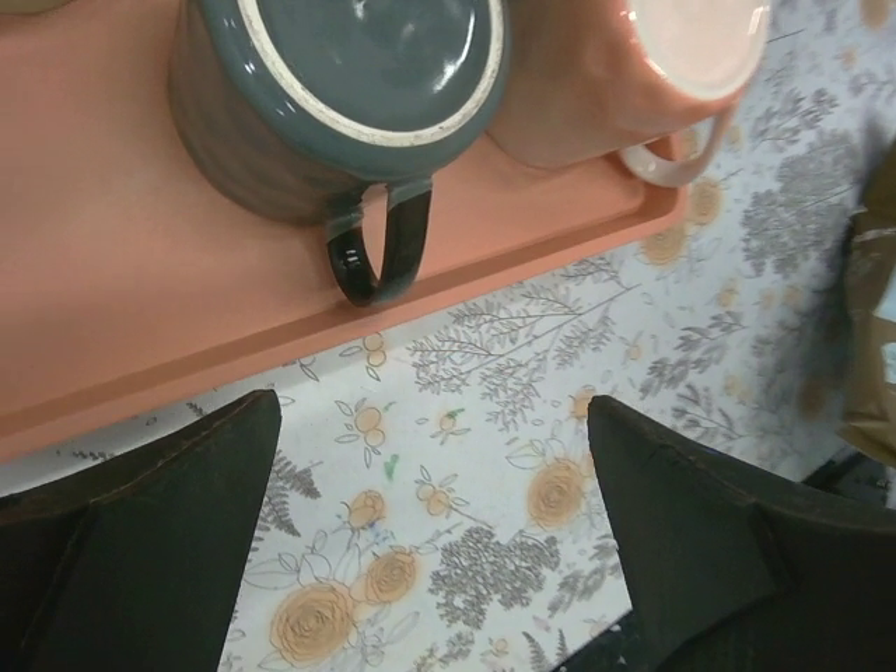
The tray at <150, 294> would linger in the frame longest under a pan in which direction, right or left? Answer in JSON. -> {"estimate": "left"}
Would a gripper starting at the right edge of the image have more or less risk of hitting the mug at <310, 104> than one at the left edge? Answer in JSON. -> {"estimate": "less"}
